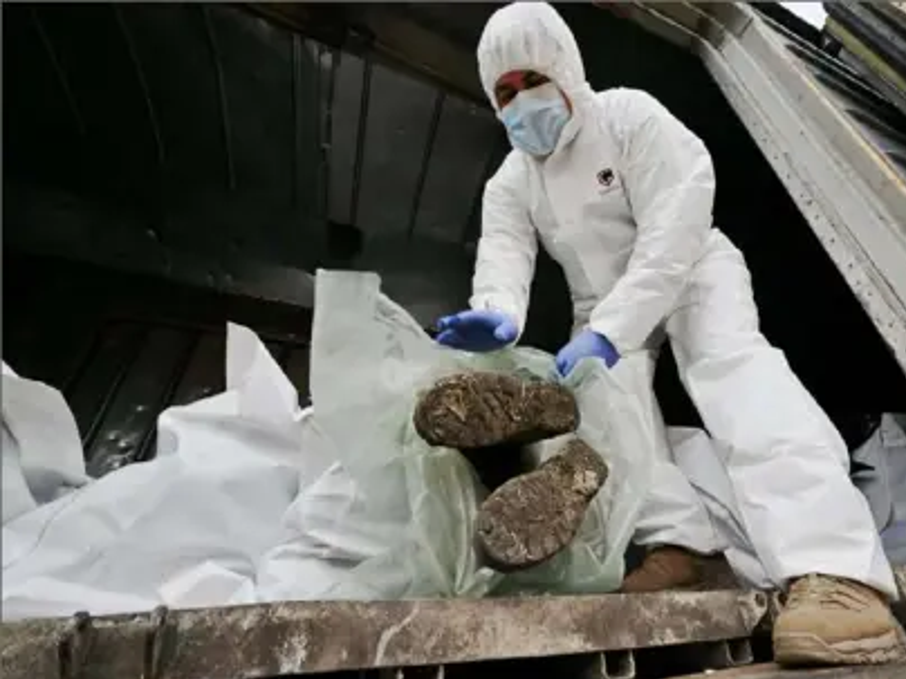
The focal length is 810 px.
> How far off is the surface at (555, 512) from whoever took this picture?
It's 129.2 cm away.
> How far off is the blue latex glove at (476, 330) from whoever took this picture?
It's 172.2 cm away.
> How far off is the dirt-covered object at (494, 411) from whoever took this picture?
It's 135.3 cm away.
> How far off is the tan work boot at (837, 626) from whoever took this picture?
It's 120.7 cm away.
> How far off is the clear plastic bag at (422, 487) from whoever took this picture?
It's 138.8 cm away.
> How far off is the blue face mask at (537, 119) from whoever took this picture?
It's 197.4 cm away.
